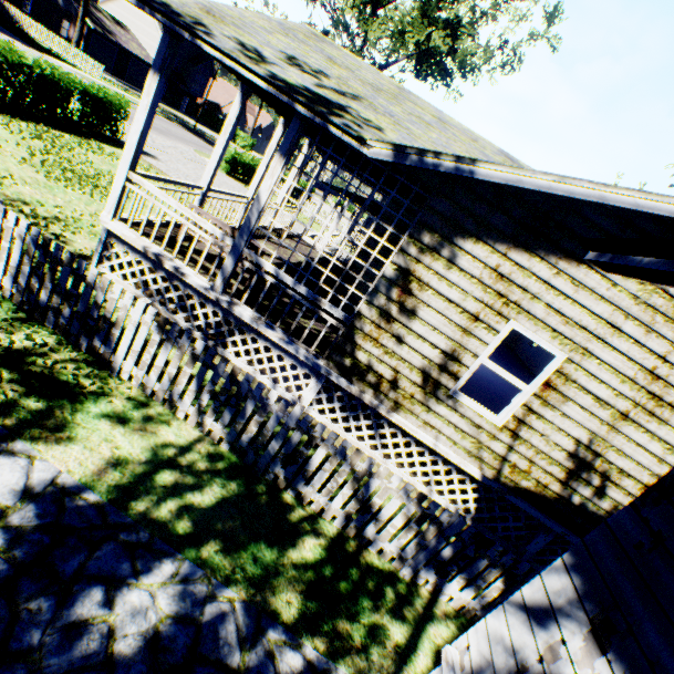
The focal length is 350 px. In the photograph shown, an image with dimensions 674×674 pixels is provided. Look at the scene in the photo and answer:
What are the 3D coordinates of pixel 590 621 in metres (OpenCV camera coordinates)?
(1.69, 1.89, 2.40)

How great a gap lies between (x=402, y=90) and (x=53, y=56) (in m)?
35.5

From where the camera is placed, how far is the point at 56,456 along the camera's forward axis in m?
3.81

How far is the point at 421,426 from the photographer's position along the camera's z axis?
6.42 metres

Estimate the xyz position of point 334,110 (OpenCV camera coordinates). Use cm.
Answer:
(-3, -337, 520)

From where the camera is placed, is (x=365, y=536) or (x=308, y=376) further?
(x=308, y=376)

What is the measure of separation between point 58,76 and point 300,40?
1118 centimetres

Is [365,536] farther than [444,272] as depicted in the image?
No

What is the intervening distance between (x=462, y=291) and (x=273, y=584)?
15.4 feet

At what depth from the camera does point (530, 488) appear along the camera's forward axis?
6.30 m

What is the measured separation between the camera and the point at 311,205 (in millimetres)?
30664

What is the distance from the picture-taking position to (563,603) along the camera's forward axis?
263 cm

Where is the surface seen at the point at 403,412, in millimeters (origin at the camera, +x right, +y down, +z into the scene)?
(1200, 1348, 6414)

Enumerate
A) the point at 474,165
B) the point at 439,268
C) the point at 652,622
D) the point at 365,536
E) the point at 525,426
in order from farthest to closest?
the point at 525,426
the point at 439,268
the point at 365,536
the point at 474,165
the point at 652,622

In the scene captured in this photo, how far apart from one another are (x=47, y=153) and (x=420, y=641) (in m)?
14.7

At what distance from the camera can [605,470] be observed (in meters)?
5.93

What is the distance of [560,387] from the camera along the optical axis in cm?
572

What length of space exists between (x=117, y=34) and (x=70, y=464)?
185 feet

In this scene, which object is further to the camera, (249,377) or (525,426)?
(525,426)

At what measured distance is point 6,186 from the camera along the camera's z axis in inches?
307

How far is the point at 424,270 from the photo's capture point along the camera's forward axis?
566cm

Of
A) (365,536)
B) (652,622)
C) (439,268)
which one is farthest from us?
(439,268)

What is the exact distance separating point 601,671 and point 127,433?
489cm
